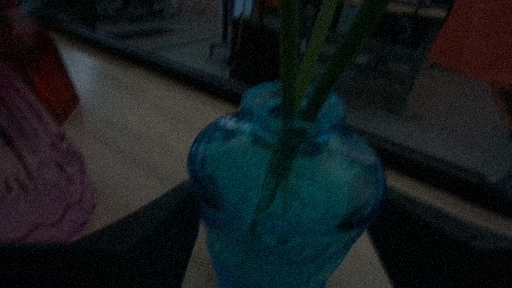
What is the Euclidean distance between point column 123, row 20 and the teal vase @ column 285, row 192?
It comes to 14.7 feet.
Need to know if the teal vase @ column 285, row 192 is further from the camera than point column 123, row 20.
No
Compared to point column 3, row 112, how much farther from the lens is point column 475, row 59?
Close to 9.4 feet.
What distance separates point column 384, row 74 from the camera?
Point column 384, row 74 sits about 8.8 feet away.
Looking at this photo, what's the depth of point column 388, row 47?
The camera is 7.1 feet from point column 388, row 47.
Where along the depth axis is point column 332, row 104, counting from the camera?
Looks like 0.3 feet.
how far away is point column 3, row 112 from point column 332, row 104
Roughly 0.4 feet in a straight line.
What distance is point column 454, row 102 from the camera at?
About 8.6 feet.
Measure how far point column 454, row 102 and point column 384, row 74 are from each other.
~2.5 feet
